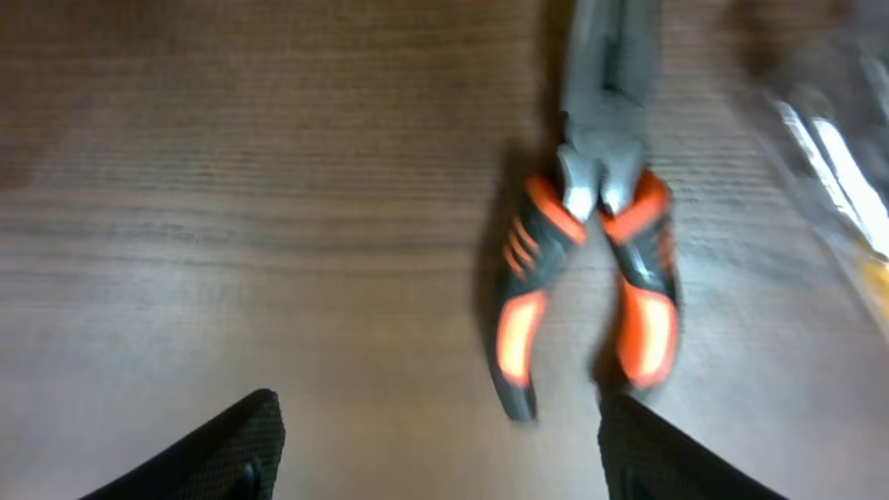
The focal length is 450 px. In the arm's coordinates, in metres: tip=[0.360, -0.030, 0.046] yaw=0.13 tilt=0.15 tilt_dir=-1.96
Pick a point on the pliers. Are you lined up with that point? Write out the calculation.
Pliers: pixel (616, 192)
Going straight down, the gripper lands at: (454, 264)
Error right in the picture ≈ 0.040 m
Error up in the picture ≈ 0.033 m
Picture right, in the arm's axes = (cos(yaw), sin(yaw)) = (cos(0.13), sin(0.13)) = (0.992, 0.130)
Picture up, in the arm's axes = (-sin(yaw), cos(yaw)) = (-0.130, 0.992)
Move = error right × picture right + error up × picture up = 0.040 × (0.992, 0.130) + 0.033 × (-0.130, 0.992) = (0.035, 0.038) m
New position = tip + move = (0.360, -0.030) + (0.035, 0.038) = (0.395, 0.008) m
Length of the move = √(0.035² + 0.038²) = 0.052 m
Lined up (within 0.02 m)? 0.052 ≥ 0.02, so no
